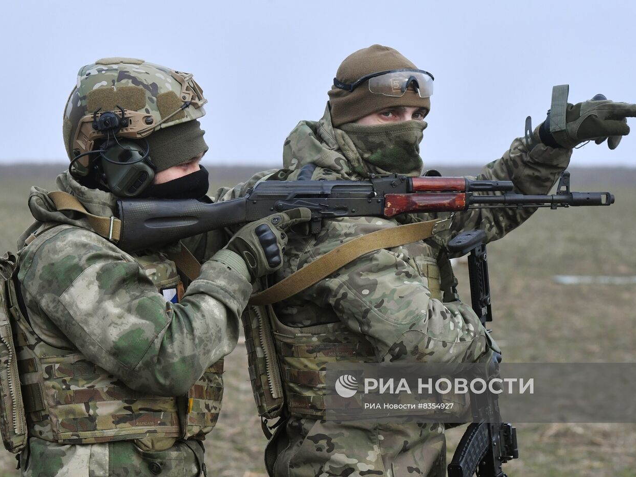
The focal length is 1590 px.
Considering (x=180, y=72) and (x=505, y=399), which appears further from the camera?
(x=505, y=399)

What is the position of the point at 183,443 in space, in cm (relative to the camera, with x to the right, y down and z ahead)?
(-64, 98, 756)

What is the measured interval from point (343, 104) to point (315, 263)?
3.82ft

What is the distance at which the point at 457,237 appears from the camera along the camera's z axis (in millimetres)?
8364

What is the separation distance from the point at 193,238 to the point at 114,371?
1759mm

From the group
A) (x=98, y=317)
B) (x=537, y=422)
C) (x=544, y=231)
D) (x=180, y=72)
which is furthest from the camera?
(x=544, y=231)

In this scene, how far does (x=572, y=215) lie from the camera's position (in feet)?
200

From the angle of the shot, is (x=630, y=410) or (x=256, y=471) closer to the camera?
(x=256, y=471)

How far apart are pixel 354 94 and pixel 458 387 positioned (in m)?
1.61

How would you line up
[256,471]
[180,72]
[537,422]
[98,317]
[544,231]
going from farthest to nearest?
[544,231] > [537,422] > [256,471] > [180,72] > [98,317]

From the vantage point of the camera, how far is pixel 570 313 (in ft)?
90.4

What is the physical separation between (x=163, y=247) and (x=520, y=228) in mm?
45662

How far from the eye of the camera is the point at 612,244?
143 feet

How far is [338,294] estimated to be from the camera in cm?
747

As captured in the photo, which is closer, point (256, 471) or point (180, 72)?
point (180, 72)

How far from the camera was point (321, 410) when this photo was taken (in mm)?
7840

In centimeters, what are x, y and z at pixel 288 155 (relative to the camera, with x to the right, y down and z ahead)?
(-16, -45, 859)

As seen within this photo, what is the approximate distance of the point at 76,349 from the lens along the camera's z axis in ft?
23.2

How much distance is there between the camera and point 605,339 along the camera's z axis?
24.0 meters

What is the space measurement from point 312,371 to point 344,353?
0.62 feet

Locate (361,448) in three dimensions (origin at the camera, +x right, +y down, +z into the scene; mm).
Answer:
(210, 1016, 7679)

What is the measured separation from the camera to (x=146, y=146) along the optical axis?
754 cm

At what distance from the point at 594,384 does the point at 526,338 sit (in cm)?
430
